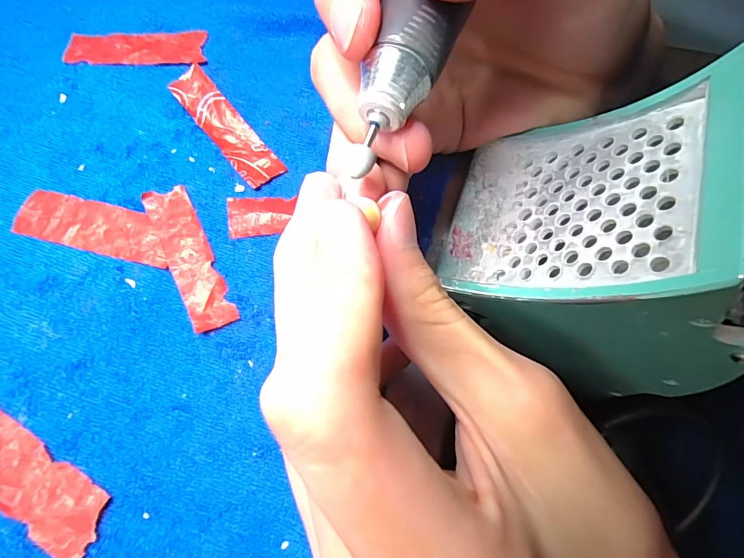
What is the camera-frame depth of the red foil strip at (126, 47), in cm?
18.6
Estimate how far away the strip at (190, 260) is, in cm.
15.8
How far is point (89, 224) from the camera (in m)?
0.157
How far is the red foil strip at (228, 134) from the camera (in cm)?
17.5
